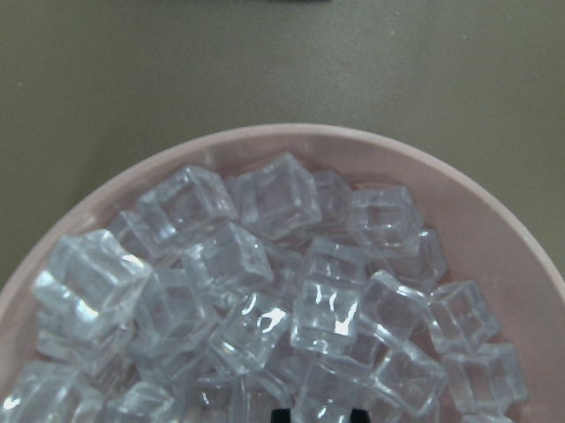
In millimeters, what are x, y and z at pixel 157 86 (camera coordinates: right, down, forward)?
(-69, -68, 224)

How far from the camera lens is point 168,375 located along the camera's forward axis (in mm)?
156

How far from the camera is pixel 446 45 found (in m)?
0.250

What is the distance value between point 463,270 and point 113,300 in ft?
0.457

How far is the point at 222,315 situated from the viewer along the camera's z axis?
6.24 inches

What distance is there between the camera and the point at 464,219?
174 millimetres

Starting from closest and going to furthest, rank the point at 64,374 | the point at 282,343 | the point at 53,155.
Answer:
the point at 64,374
the point at 282,343
the point at 53,155

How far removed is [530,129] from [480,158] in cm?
3.9

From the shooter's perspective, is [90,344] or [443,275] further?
[443,275]

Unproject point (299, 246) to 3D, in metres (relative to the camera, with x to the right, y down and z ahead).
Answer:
(0.007, 0.015, 0.170)

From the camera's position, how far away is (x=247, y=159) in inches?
6.52

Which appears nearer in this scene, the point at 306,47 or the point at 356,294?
the point at 356,294

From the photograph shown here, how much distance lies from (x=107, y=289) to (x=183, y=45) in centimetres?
14.9

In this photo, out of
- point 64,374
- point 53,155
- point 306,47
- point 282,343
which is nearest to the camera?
point 64,374

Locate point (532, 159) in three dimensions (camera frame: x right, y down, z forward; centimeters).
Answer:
(15.3, -3.1, 25.0)

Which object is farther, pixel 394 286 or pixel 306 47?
pixel 306 47

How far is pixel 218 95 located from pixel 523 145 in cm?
18.7

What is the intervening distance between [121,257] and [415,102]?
187mm

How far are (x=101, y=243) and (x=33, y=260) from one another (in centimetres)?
2.1

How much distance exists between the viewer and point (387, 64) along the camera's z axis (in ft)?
0.797

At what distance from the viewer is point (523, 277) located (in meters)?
0.163

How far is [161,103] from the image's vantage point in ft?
0.733

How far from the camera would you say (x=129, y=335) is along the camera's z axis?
14.9 centimetres
